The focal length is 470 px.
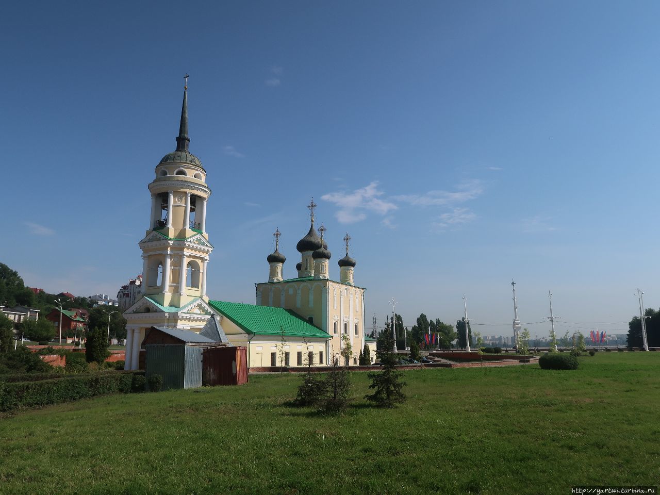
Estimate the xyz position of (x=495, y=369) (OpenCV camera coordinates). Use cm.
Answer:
(1012, 747, 2884)

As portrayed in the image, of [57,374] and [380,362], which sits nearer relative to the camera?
[380,362]

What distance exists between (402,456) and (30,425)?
9794 millimetres

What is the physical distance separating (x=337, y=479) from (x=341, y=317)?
136 ft

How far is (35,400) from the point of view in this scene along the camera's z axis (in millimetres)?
16641

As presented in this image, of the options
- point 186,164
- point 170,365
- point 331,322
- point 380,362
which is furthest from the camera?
point 331,322

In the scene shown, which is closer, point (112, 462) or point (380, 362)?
point (112, 462)

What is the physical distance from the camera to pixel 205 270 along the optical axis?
113 feet

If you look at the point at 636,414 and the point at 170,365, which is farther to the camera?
the point at 170,365

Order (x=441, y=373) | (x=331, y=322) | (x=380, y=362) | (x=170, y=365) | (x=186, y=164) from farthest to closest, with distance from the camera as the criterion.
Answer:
1. (x=331, y=322)
2. (x=186, y=164)
3. (x=441, y=373)
4. (x=170, y=365)
5. (x=380, y=362)

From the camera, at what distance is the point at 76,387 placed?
1828cm

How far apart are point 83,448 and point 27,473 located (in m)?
1.53

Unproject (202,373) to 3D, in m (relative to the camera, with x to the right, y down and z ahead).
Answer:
(-5.98, 5.90, 22.14)

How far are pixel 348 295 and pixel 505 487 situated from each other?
4397 cm

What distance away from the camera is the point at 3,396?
610 inches

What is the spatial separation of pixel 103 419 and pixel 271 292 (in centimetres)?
3646

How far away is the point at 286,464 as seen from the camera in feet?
26.8

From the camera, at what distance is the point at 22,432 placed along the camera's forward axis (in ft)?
36.9

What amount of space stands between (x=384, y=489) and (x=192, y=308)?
90.4 ft

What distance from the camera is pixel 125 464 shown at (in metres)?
8.29

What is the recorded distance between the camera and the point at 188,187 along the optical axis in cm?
3353

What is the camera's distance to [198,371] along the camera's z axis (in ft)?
71.5

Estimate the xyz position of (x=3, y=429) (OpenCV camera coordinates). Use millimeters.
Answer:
(-8171, 4547, 11781)
